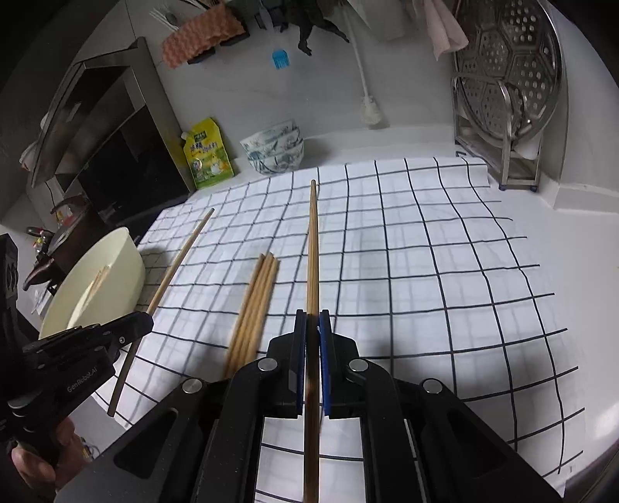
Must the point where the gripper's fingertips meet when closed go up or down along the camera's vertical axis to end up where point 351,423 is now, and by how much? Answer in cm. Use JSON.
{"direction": "down", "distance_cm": 7.0}

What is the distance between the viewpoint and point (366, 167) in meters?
0.333

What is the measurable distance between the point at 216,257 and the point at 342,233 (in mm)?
172

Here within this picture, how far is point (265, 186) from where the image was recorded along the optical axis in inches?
15.72

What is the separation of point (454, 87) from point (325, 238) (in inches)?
16.56

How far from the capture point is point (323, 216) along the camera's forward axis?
309 mm

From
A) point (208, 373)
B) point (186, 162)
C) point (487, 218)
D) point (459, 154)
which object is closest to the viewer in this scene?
point (208, 373)

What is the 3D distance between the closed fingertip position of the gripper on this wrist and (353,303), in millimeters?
81

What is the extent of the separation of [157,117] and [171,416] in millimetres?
642

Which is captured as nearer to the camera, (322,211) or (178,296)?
(178,296)

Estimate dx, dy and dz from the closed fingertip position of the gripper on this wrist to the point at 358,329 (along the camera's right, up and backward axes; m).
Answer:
(0.037, -0.016, -0.054)

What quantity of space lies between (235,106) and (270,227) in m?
0.361

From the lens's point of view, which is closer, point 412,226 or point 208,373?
point 208,373

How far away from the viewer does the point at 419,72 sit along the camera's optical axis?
323mm

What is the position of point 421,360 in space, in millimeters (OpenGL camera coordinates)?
(80, -70, -149)

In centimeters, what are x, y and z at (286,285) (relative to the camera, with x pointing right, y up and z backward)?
(-2.4, -2.2, -23.9)

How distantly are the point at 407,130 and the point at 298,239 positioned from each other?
1.177 ft

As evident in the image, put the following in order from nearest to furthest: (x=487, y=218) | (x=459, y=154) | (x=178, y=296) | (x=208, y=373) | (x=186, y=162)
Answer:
(x=208, y=373), (x=487, y=218), (x=178, y=296), (x=459, y=154), (x=186, y=162)

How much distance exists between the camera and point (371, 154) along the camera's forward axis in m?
0.437

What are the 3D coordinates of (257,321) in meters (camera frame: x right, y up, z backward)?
(-0.049, -0.053, -0.211)

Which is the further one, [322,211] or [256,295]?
[322,211]

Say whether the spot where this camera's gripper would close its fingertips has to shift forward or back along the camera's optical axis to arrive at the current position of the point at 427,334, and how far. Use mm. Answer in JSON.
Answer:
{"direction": "forward", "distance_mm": 32}

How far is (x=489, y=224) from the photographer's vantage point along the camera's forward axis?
0.214 m

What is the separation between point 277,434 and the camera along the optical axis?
136 millimetres

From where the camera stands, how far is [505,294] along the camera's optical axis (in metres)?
0.156

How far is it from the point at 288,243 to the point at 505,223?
0.885ft

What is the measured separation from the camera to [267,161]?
39.9cm
